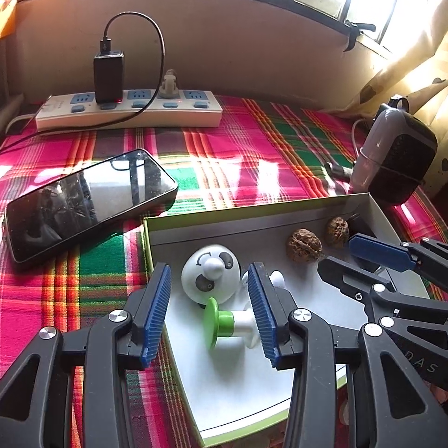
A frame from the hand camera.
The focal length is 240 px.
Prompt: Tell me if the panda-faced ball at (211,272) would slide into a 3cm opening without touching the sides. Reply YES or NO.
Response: NO

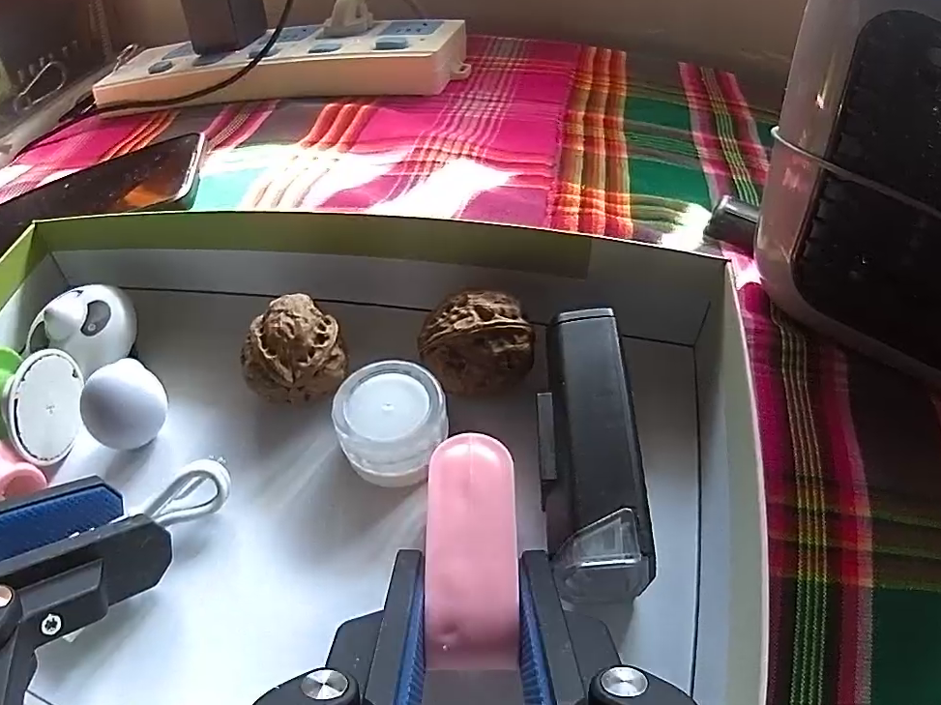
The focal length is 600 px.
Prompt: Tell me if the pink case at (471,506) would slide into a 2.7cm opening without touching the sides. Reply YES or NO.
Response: YES

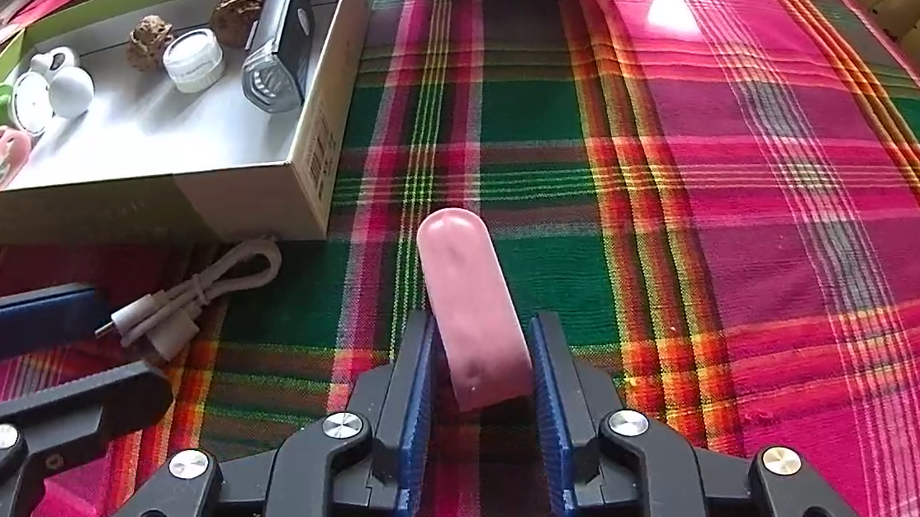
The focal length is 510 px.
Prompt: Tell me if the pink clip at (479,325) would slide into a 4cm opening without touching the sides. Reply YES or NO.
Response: YES

